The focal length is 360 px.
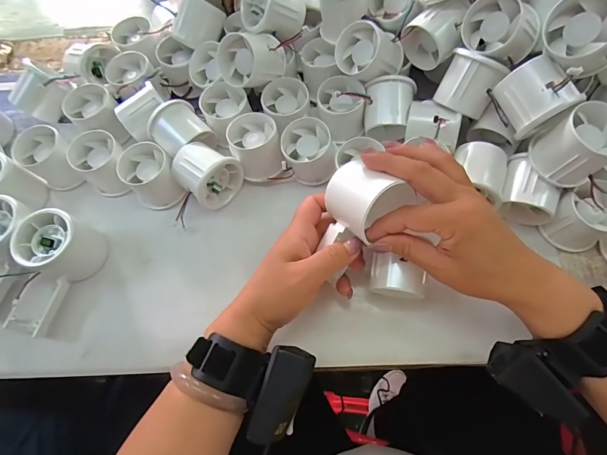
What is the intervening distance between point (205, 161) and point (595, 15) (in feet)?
1.154

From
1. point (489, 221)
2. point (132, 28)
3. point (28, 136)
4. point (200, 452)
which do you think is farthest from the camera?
point (132, 28)

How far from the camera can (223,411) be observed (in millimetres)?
275

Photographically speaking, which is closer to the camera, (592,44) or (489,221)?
(489,221)

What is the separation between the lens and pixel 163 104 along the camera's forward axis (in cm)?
38.8

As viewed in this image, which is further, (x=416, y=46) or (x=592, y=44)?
(x=416, y=46)

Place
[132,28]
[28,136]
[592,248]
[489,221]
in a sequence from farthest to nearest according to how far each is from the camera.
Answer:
1. [132,28]
2. [28,136]
3. [592,248]
4. [489,221]

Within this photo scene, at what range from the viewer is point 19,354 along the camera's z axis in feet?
1.152

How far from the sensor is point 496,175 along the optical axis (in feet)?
1.090

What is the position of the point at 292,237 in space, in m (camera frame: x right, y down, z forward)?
(-0.009, 0.008, 0.294)

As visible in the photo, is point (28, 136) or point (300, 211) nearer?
point (300, 211)

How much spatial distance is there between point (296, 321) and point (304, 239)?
9.3 centimetres

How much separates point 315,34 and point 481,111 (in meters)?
0.206

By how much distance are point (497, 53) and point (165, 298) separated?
15.33 inches

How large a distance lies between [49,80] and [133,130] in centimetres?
11.5

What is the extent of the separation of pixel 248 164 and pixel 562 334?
0.307m

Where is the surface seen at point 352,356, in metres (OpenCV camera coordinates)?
(0.047, 0.122, 0.337)

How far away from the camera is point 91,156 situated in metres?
0.391

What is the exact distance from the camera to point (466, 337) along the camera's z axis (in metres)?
0.323

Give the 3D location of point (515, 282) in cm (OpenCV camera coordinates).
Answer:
(14.6, 3.8, 24.2)

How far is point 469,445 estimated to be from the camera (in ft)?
1.465

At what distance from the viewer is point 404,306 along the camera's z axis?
1.152 ft

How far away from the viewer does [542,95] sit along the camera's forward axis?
0.289 metres
